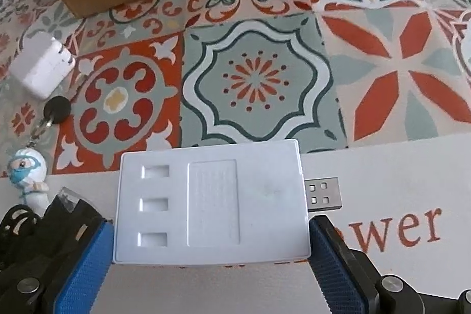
[request] What's the minimum gripper opening that fits around the white charger block near (230, 202)? Answer in a sentence.
[reply] A grasp on the white charger block near (230, 202) requires a jaw opening of about 4.6 centimetres.
[request] Work out how far the dark round key fob near (57, 108) is from the camera's viewpoint. Answer in a sentence.
[reply] The camera is separated from the dark round key fob near (57, 108) by 20.9 centimetres.
[request] What's the 3D distance the white charger block near (230, 202) to the patterned cloth near (442, 21)? Answer in a sentence.
[reply] The direct distance between the white charger block near (230, 202) and the patterned cloth near (442, 21) works out to 20.0 centimetres.
